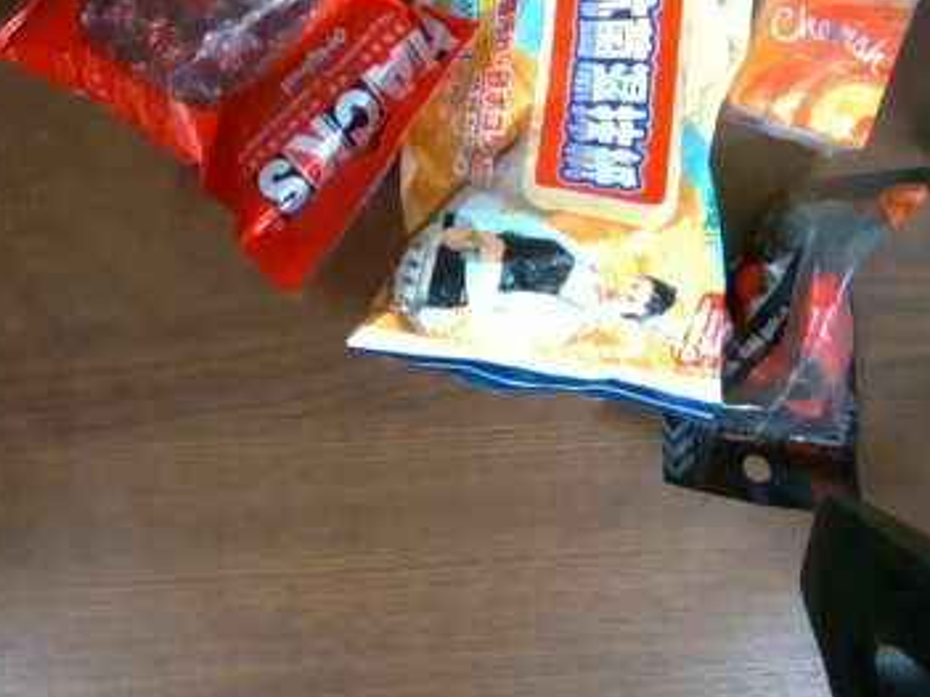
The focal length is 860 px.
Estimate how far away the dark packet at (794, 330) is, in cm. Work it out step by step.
Physical span ≈ 12.0 cm
Opposite edges: (749, 499), (836, 179)
Span in the image = √((836 − 749)² + (499 − 179)²) = 332 px
Distance = focal length × physical span / span in the image = 860 × 12.0 / 332 = 31.1 cm
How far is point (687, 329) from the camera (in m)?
0.30
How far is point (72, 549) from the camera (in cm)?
33.9
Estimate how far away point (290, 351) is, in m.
0.34
